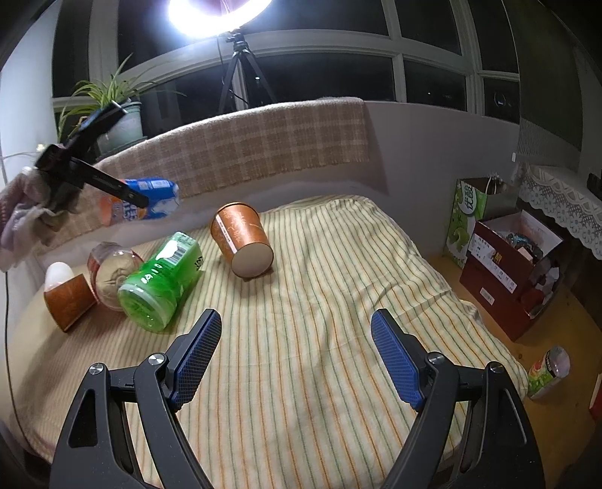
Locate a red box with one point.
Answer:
[512, 271]

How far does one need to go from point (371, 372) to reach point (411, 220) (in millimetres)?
481

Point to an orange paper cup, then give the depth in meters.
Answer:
(243,239), 0.247 meters

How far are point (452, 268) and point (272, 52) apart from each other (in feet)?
3.812

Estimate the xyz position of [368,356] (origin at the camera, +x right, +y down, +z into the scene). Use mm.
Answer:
(58, 85, 166)

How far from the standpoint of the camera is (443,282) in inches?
8.77

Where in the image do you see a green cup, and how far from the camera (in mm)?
(162,282), 207 mm

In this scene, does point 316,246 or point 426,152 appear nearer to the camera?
point 316,246

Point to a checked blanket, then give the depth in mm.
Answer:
(245, 143), 363 mm

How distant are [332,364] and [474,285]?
1.627 feet

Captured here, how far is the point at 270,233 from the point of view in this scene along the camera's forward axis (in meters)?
0.345

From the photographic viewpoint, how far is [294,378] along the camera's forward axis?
16.0cm

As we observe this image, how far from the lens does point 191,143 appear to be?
33.9cm

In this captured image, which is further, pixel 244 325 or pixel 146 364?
pixel 244 325

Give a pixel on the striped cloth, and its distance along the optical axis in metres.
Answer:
(339, 301), 0.219 metres

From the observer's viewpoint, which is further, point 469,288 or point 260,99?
point 260,99

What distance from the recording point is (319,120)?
36.4 cm

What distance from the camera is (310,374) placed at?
0.161m

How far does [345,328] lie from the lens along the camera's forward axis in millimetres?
192

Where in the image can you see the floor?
(502, 352)

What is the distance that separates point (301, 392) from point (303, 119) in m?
0.394

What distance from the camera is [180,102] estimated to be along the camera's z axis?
857mm

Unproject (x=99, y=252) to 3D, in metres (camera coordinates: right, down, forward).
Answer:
(-0.251, 0.004, 0.215)
